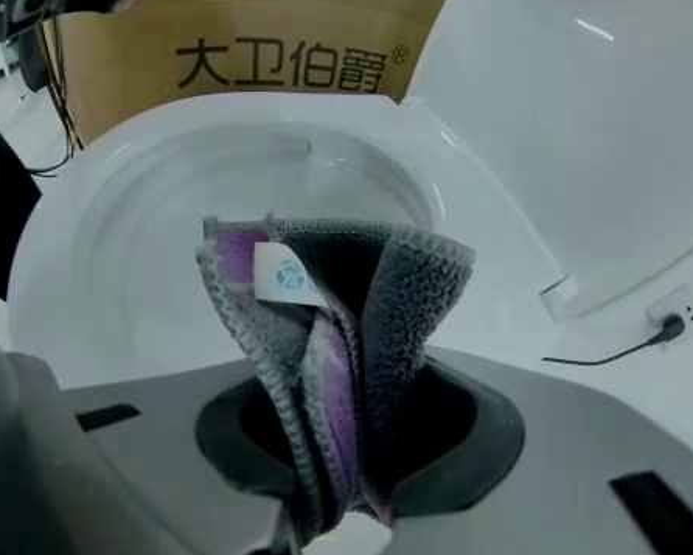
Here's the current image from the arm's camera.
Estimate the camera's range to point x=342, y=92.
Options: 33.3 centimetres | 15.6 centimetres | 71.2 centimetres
33.3 centimetres
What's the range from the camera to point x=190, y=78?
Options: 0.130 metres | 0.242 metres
0.242 metres
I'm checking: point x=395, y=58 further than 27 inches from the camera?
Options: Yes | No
No
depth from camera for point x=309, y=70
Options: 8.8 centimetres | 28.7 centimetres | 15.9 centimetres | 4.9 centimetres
28.7 centimetres
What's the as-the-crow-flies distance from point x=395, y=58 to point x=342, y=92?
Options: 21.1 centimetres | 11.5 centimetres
11.5 centimetres
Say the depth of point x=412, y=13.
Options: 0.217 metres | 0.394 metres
0.217 metres
